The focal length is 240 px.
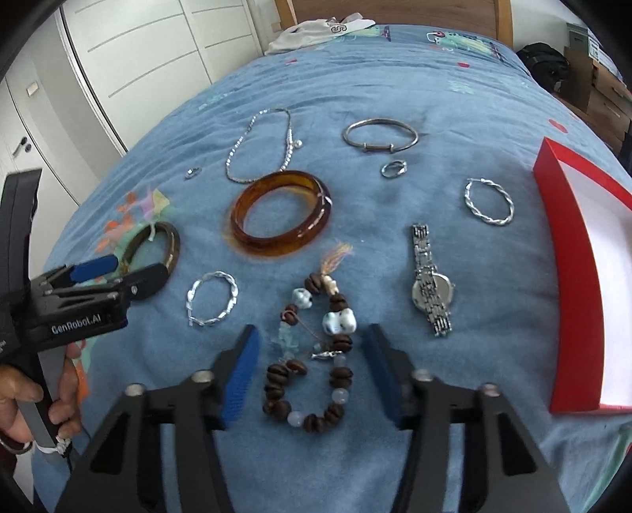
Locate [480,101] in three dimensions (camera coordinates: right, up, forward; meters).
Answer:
(0.249, 0.238, 0.247)

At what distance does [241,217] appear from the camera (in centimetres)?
17.4

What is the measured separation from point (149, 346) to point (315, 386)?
11.8 centimetres

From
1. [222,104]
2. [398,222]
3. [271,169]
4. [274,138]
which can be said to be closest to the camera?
[398,222]

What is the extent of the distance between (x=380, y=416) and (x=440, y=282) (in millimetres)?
71

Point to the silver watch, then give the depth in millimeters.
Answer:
(431, 286), 113 millimeters

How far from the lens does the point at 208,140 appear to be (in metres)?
0.273

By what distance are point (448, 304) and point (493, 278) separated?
0.109ft

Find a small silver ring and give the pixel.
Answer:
(192, 172)

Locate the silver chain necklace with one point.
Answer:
(262, 145)

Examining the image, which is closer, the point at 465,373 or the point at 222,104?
the point at 465,373

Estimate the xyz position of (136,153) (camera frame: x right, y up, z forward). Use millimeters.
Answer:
(-403, 237, 399)

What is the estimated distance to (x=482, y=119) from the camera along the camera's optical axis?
205 millimetres

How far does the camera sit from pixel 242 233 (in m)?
0.159

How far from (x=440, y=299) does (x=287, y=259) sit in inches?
3.53

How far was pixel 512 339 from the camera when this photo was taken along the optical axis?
8.6cm

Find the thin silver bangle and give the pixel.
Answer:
(380, 135)

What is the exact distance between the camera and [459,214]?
133 mm

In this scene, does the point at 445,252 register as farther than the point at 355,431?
Yes

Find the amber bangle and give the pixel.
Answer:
(281, 213)

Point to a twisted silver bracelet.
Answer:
(213,302)

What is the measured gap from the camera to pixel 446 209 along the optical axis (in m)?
0.137

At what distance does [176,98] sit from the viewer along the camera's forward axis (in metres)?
0.907
